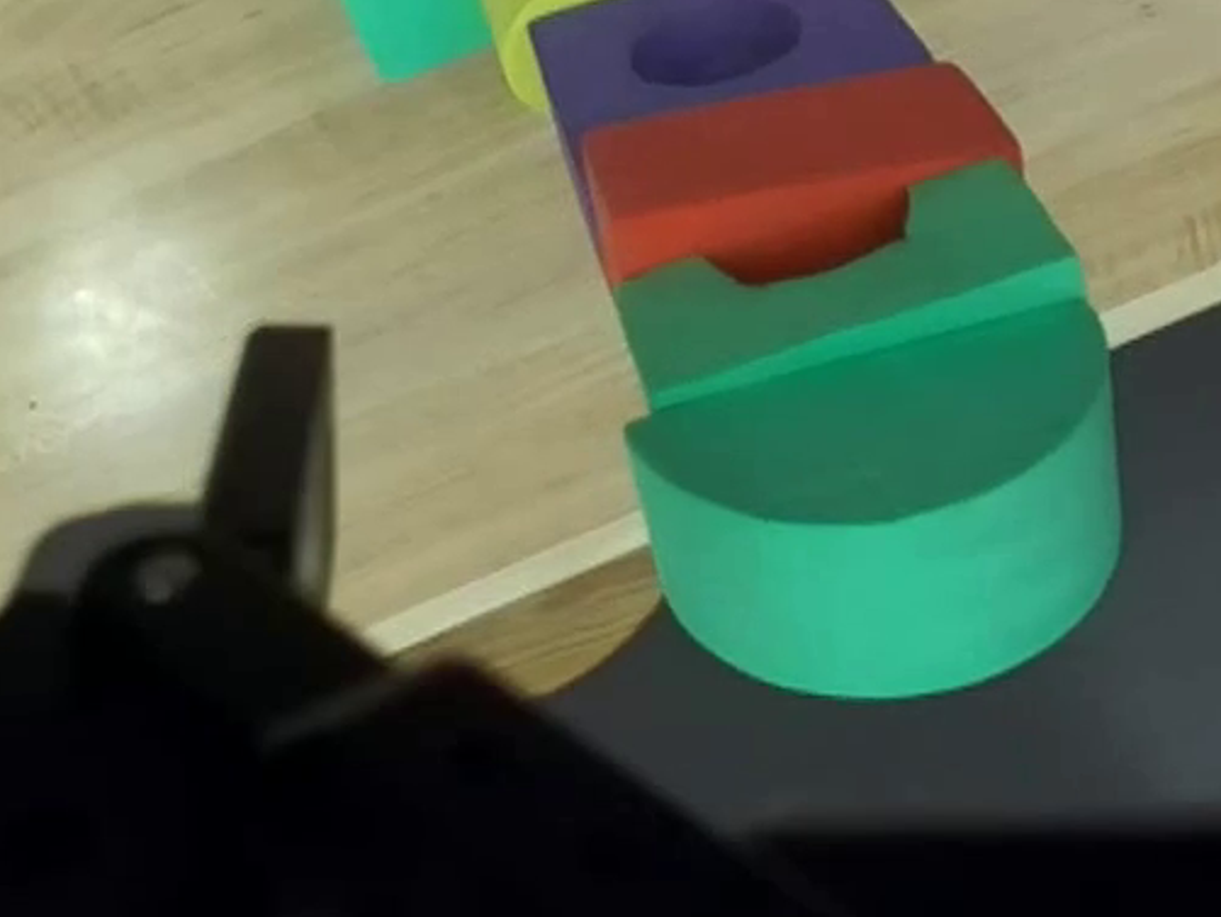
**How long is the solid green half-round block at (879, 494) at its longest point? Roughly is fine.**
I make the solid green half-round block at (879, 494) about 3 in.

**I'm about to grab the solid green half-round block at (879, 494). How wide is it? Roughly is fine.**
Roughly 2 in.

